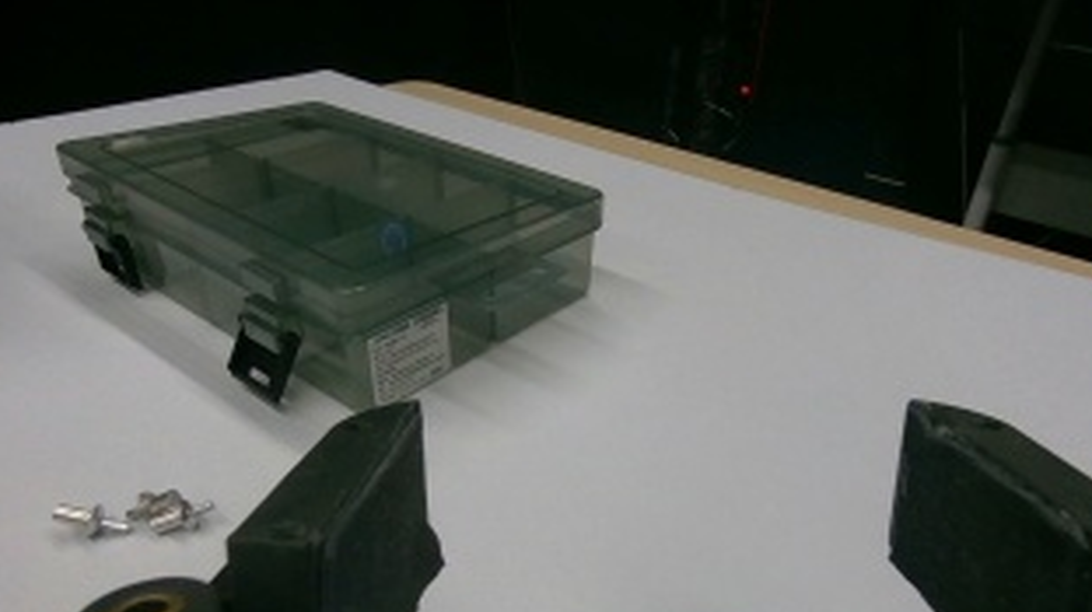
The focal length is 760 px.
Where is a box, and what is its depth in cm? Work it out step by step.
Location: (306, 201)
Opposite edges: (88, 235), (591, 277)
Size in pixels = √((591 − 88)² + (277 − 235)²) = 505 px
Real size ≈ 20.5 cm
Depth = focal length × real size / size in pixels = 760 × 20.5 / 505 = 30.9 cm
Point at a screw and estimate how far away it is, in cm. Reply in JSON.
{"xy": [85, 519], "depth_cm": 20.9}
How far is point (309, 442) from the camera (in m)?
0.248
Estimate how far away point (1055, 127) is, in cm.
141.8
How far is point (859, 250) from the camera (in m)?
0.399
